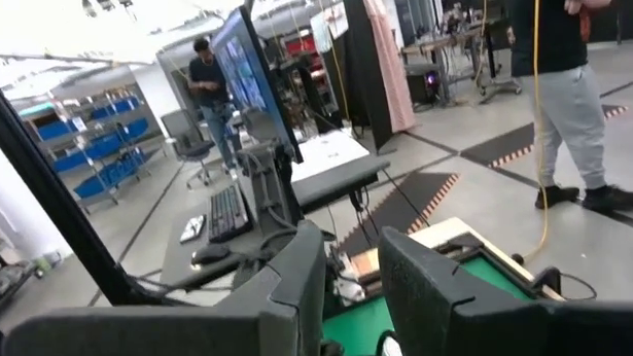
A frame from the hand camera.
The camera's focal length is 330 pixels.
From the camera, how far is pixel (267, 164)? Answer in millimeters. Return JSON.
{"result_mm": 536}
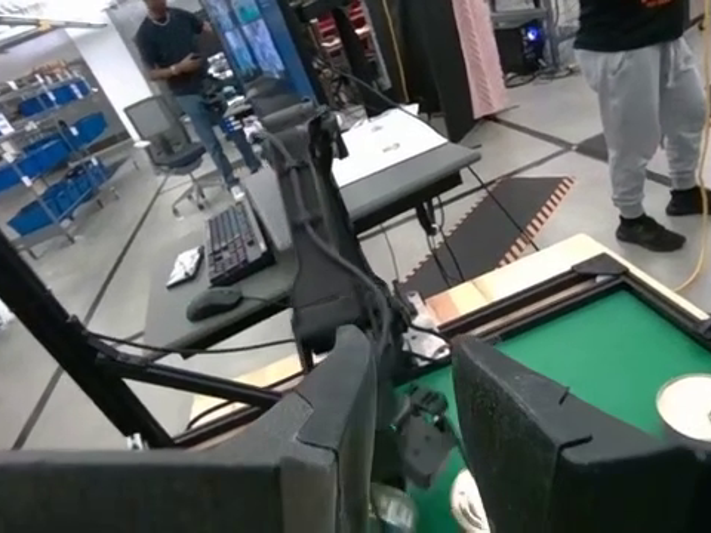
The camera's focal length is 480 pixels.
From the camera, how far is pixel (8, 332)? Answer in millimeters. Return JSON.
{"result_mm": 3896}
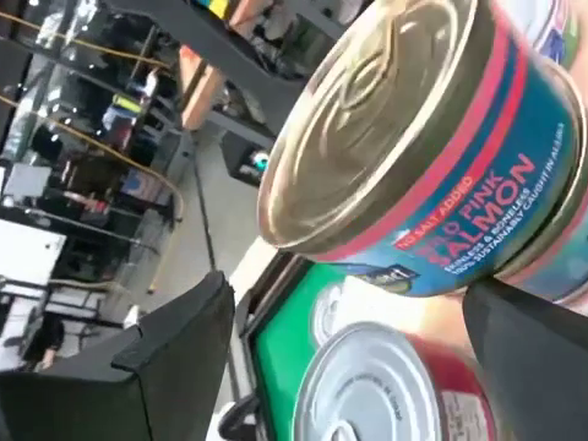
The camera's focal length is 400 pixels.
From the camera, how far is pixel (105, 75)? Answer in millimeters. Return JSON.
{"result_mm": 3812}
